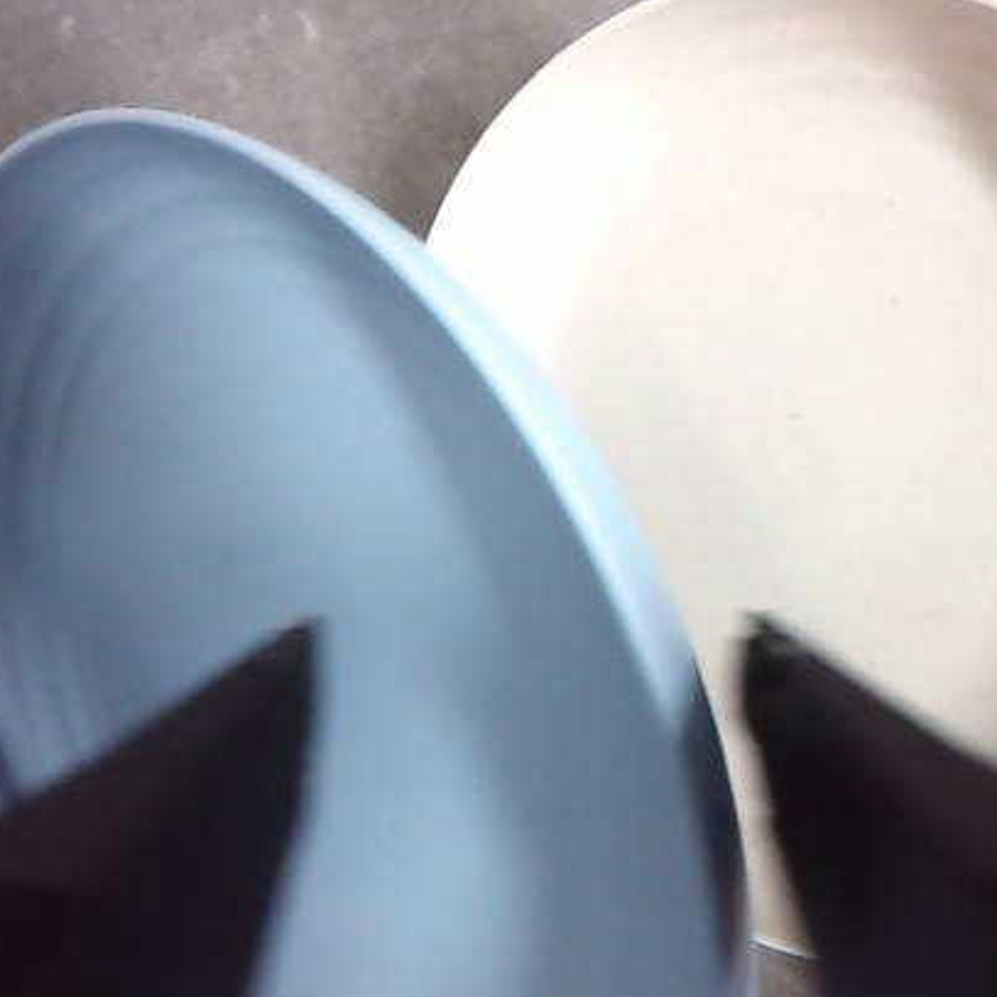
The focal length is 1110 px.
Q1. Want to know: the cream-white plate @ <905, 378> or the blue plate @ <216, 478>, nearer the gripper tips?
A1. blue plate

